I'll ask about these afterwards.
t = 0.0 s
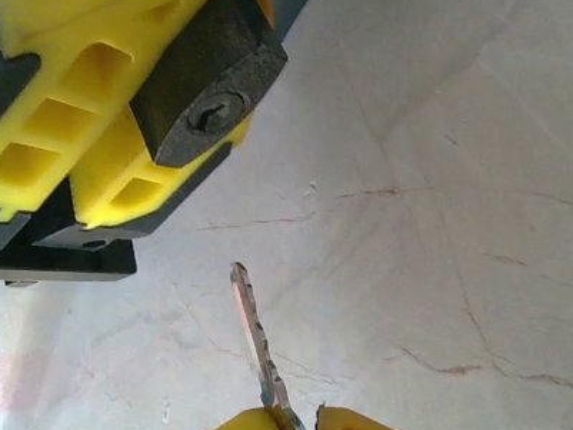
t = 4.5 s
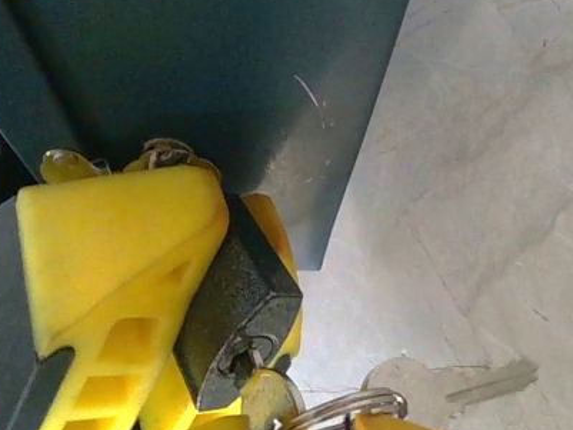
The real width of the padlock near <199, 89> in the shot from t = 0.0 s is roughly 0.019 m.
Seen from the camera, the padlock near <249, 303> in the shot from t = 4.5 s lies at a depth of 0.094 m.
